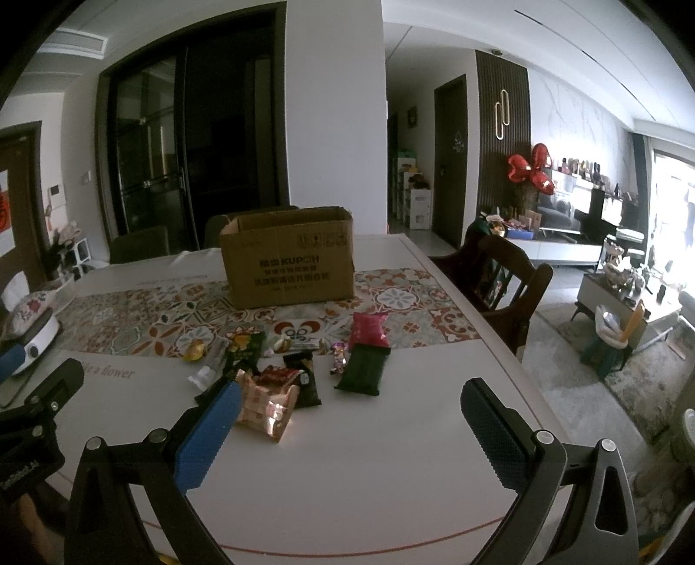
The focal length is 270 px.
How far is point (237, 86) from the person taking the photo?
1.213m

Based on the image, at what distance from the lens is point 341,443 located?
0.801ft

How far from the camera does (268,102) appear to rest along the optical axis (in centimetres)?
126.7

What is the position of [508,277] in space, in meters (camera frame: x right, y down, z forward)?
(0.390, -0.056, 0.586)

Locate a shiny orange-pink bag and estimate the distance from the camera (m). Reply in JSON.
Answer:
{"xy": [267, 404], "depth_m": 0.249}

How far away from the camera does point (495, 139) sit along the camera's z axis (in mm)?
1981

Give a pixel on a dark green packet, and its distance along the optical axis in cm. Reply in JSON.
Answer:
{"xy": [364, 368], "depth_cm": 32.1}

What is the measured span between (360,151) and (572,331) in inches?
77.46

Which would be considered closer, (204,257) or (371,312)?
(371,312)

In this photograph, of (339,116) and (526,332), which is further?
(339,116)

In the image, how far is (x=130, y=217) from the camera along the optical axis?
1.460 metres

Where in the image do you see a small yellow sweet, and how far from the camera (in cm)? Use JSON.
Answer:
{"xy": [194, 350], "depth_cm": 34.2}

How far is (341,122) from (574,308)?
236.1cm

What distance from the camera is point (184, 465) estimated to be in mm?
54

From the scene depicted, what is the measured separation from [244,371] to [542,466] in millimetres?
325

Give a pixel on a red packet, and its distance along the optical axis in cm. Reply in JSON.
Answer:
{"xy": [368, 329], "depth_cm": 38.2}

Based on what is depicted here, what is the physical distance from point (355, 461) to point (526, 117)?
3.141 metres

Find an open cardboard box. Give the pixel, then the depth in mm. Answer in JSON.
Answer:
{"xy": [289, 261], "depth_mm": 438}

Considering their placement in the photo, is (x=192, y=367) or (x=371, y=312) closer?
(x=192, y=367)

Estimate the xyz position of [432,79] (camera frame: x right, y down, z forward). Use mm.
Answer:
(1086, -2961, 2580)

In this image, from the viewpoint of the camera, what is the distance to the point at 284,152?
133.8 cm

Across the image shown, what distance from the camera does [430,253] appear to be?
9.223 ft
